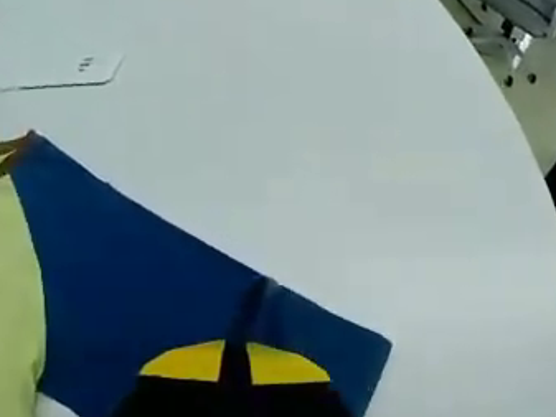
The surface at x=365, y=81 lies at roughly 0.329 metres from the camera.
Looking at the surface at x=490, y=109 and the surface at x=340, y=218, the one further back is the surface at x=490, y=109.
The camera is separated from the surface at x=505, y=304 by 0.215 metres.
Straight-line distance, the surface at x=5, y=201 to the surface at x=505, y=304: 0.397 metres.
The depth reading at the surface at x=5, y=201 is 0.217 metres.
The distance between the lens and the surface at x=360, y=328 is 0.196 metres.
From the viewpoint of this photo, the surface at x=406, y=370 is 0.190 metres away.
